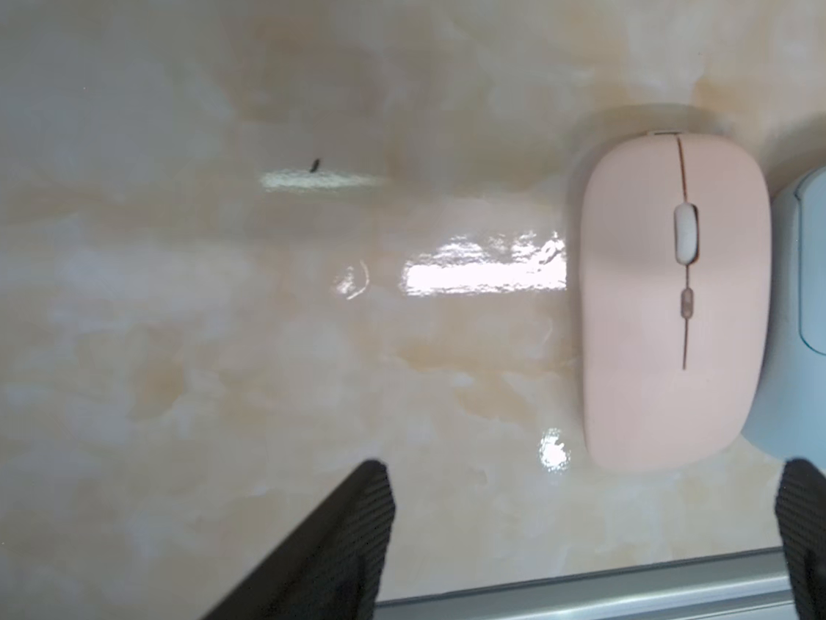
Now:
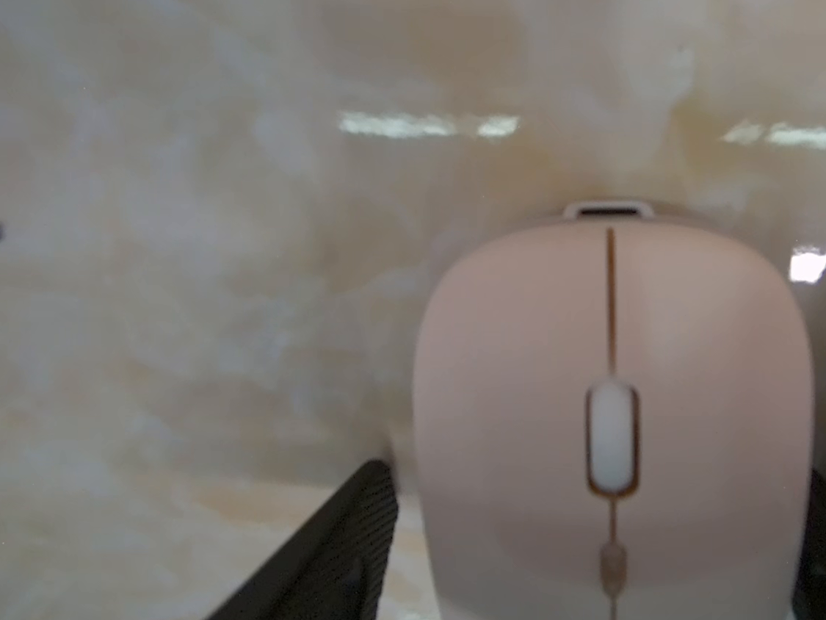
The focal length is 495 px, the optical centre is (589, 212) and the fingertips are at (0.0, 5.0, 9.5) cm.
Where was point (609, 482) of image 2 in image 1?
[686, 255]
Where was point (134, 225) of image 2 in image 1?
[408, 153]
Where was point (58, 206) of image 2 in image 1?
[361, 143]
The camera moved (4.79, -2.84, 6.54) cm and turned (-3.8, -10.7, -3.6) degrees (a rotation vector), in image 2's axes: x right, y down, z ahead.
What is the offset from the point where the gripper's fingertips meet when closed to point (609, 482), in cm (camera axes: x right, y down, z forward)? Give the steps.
Same point in image 1: (686, 255)
Lens distortion: small
Without the rotation = (686, 255) rotated by (3.8, 10.7, 3.6) degrees = (784, 233)
Disparity in y = 233 − 482 = -249 px
Pixels from centre = 233 − 212 = 21 px
Depth = (focal length × move down − pixels from centre × move ahead) / disparity = (495 × (-2.84) − 21 × 6.54) / (-249) = (-1405.8 − 137.34) / (-249) = -1543.14 / (-249) = 6.2 cm
Right of the camera ≈ 0.3 cm
Down from the camera ≈ 3.2 cm
From the fingertips = (right, down, depth) − fingertips = (0.3, 3.2, 6.2) − (0.0, 5.0, 9.5) = (0.3, -1.8, -3.3) cm
If I closed now, would that point be between the fingertips? no
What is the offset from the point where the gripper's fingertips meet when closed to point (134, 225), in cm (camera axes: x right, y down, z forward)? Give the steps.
Same point in image 1: (408, 153)
Lens distortion: small
Without the rotation = (408, 153) rotated by (3.8, 10.7, 3.6) degrees = (511, 115)
Disparity in x = 511 − 134 = 377 px
Pixels from centre = 511 − 589 = -78 px
Depth = (focal length × move right − pixels from centre × move ahead) / disparity = (495 × 4.79 − (-78) × 6.54) / 377 = (2371.05 − (-510.12)) / 377 = 2881.17 / 377 = 7.6 cm
Right of the camera = (x − centre x) × depth / focal length = (134 − 589) × 7.6 / 495 = -7.0 cm
Down from the camera = (y − centre y) × depth / focal length = (225 − 212) × 7.6 / 495 = 0.2 cm
From the fingertips = (right, down, depth) − fingertips = (-7.0, 0.2, 7.6) − (0.0, 5.0, 9.5) = (-7.0, -4.8, -1.9) cm
If I closed now, would that point be between the fingertips? no
